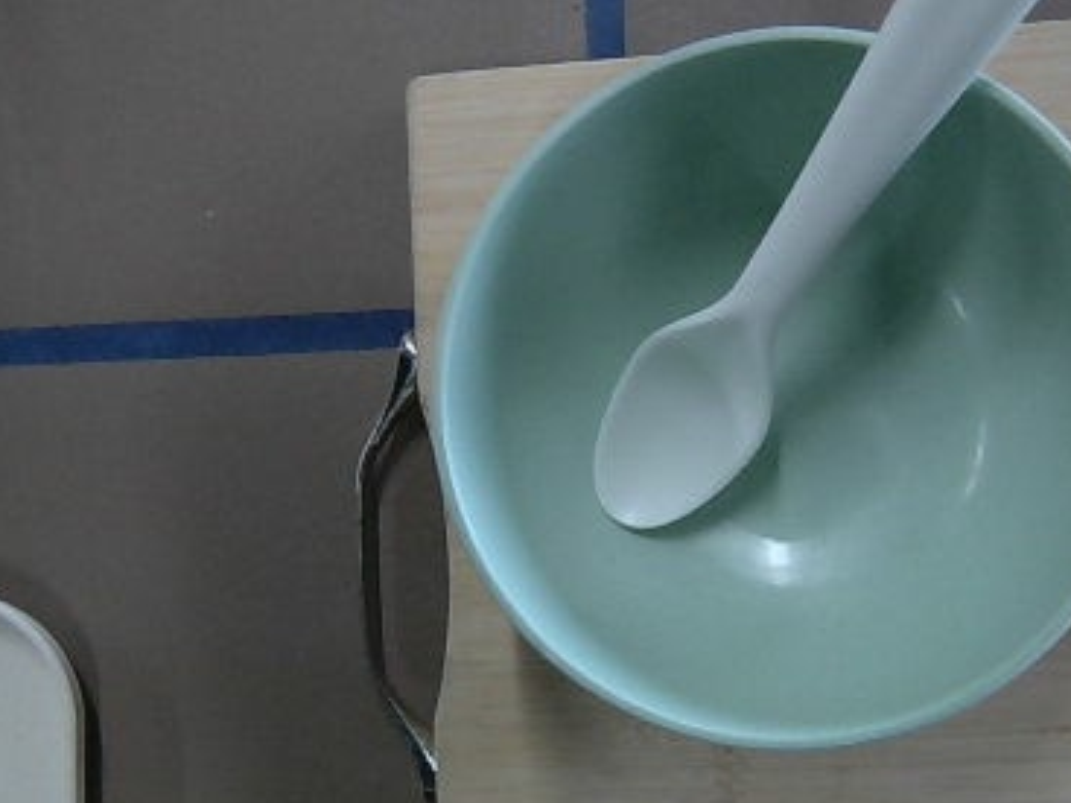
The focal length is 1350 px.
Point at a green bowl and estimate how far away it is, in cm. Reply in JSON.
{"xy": [935, 506], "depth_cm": 29.4}
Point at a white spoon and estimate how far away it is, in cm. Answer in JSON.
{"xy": [687, 410], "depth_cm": 29.4}
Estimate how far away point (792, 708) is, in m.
0.26
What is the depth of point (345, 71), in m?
0.35
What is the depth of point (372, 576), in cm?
35.0
